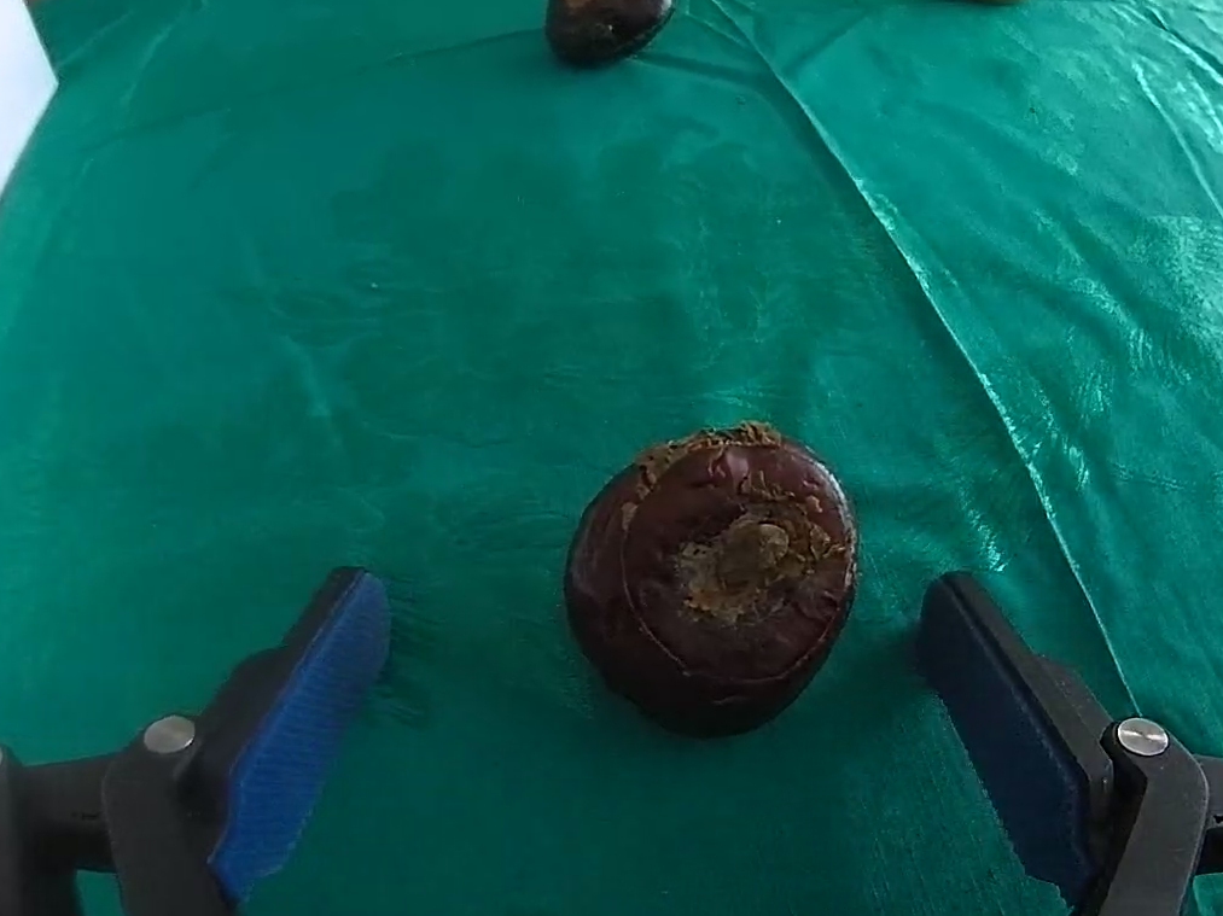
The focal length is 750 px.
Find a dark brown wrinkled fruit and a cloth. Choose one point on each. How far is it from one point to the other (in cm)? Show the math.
Dark brown wrinkled fruit: at (715, 564), depth ≈ 9.8 cm
Cloth: at (332, 275), depth ≈ 16.4 cm
Offset across the image ≈ 9.7 cm
Depth offset = 16.4 - 9.8 = 6.6 cm
Total distance = sqrt(offset across the image^2 + depth offset^2) = sqrt(9.7^2 + 6.6^2) = 11.7 cm
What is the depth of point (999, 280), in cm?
16.2
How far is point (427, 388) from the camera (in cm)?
14.4
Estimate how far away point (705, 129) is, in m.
0.20
